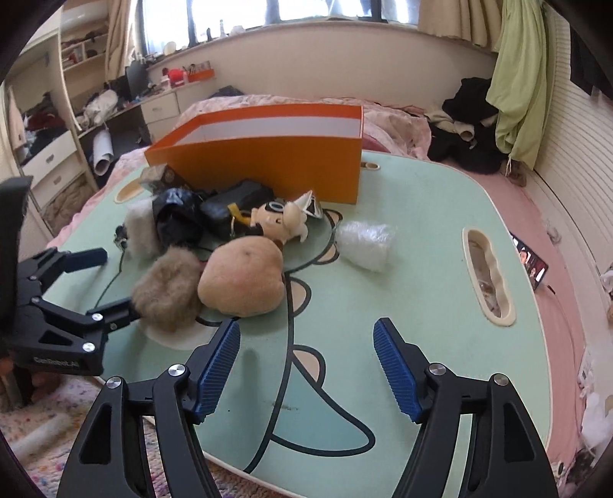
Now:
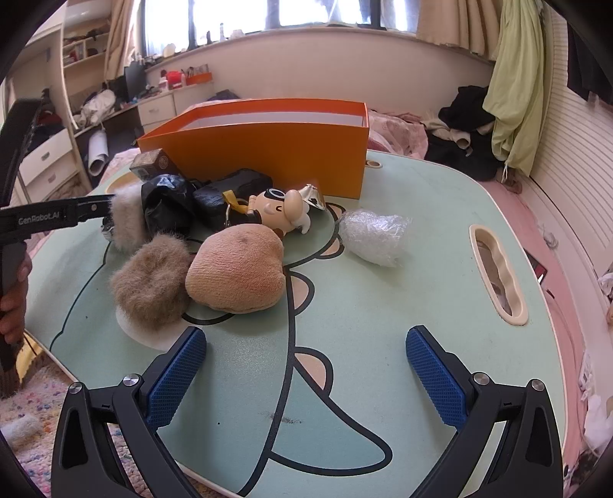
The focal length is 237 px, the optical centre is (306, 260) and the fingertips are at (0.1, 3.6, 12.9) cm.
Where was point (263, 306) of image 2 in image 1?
[265, 310]
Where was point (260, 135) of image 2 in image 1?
[260, 147]
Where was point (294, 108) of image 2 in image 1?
[293, 114]
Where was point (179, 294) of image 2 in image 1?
[192, 300]
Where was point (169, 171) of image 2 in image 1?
[176, 184]
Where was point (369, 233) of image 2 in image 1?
[360, 242]
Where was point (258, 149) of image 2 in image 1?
[258, 161]
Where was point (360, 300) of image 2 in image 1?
[352, 303]
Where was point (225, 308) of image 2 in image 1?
[233, 313]
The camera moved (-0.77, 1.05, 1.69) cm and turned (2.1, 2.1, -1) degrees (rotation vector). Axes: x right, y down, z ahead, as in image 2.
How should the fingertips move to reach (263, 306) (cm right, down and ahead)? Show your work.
Same point in image 1: (265, 310)
Lens distortion: small
With the camera's turn undone = (265, 310) rotated by (-2.1, -2.1, 1) degrees = (255, 319)
Parallax in y = 319 − 306 = 13 px
Pixels from centre = 319 − 260 = 59 px
Depth = (focal length × move down − pixels from centre × move ahead) / parallax = (237 × 1.05 − 59 × 1.69) / 13 = (248.85 − 99.71) / 13 = 149.14 / 13 = 11.5 cm
Right of the camera = (x − centre x) × depth / focal length = (263 − 306) × 11.5 / 237 = -2.1 cm
Down from the camera = (y − centre y) × depth / focal length = (306 − 260) × 11.5 / 237 = 2.2 cm
Offset = (right, down, depth) − fingertips = (-2.1, 2.2, 11.5) − (0.1, 3.6, 12.9) = (-2.2, -1.4, -1.4) cm
Between the fingers? maybe
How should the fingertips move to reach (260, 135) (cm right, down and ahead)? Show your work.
Same point in image 1: (260, 147)
Lens distortion: too large to triangulate
Estimated depth ≈ 17.1 cm
Right of the camera ≈ -3.7 cm
Down from the camera ≈ -10.2 cm
Offset = (right, down, depth) − fingertips = (-3.7, -10.2, 17.1) − (0.1, 3.6, 12.9) = (-3.8, -13.8, 4.2) cm
Between the fingers? no
